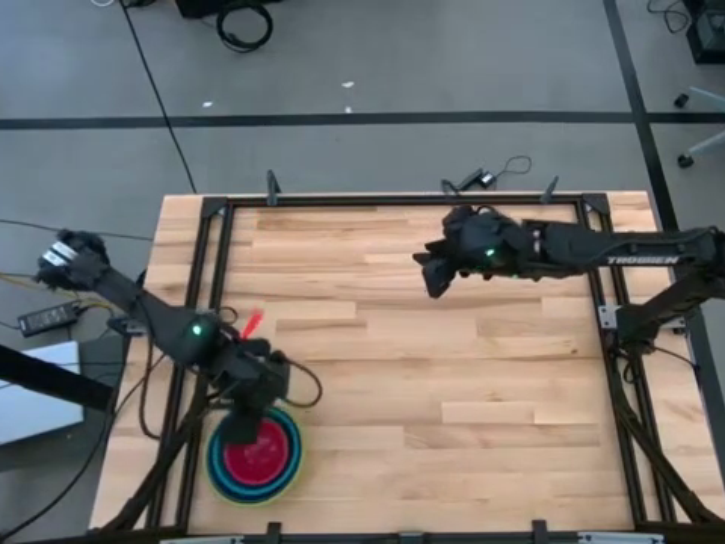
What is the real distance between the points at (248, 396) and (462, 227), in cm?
39.3
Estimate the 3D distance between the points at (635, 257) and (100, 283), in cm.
73.0
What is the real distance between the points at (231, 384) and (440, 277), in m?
0.338
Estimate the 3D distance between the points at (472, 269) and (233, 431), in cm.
44.6
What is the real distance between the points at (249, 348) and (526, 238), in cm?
50.1
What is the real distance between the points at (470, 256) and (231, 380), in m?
0.395
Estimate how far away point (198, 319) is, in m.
0.658
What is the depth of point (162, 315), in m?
0.658
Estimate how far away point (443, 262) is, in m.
0.740
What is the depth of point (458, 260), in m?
0.767
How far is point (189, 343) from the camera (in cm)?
64.5
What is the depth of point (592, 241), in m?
0.670
